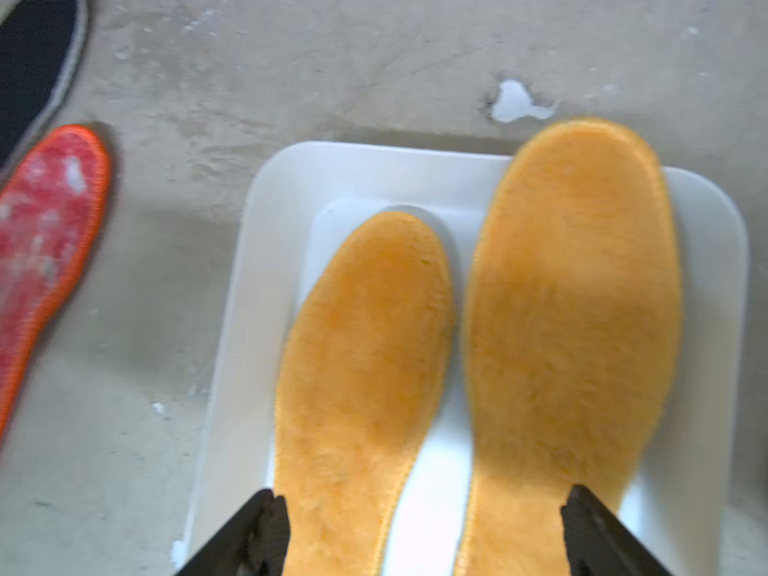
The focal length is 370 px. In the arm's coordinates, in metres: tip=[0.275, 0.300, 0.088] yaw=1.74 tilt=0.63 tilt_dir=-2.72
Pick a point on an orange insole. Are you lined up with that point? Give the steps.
Orange insole: at (16, 274)
Going straight down, the gripper lands at: (449, 444)
Error right in the picture ~ -0.252 m
Error up in the picture ~ 0.077 m
Picture right, in the arm's axes = (cos(yaw), sin(yaw)) = (cos(1.74), sin(1.74)) = (-0.168, 0.986)
Picture up, in the arm's axes = (-sin(yaw), cos(yaw)) = (-0.986, -0.168)
Move = error right * picture right + error up * picture up = -0.252 * (-0.168, 0.986) + 0.077 * (-0.986, -0.168) = (-0.034, -0.261) m
Goal = tip + move = (0.275, 0.300) + (-0.034, -0.261) = (0.241, 0.039) m
Distance to move = sqrt((-0.034)**2 + (-0.261)**2) = 0.263 m
Lined up (within 0.02 m)? 0.263 >= 0.02, so no
